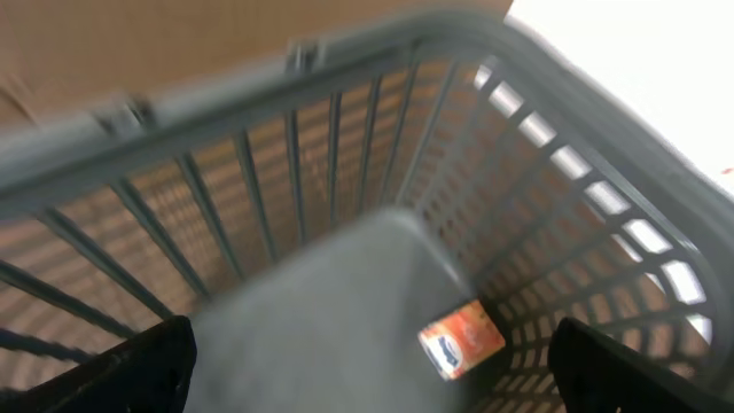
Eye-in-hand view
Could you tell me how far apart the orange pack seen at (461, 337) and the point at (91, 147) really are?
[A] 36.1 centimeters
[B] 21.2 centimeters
A
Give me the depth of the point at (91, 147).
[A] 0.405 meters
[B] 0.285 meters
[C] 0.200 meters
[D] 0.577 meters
C
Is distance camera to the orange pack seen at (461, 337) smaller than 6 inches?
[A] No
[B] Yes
A
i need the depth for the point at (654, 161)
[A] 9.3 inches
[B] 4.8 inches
A
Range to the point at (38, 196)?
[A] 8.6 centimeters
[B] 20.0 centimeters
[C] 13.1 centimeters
B
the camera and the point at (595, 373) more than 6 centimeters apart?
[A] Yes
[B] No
A
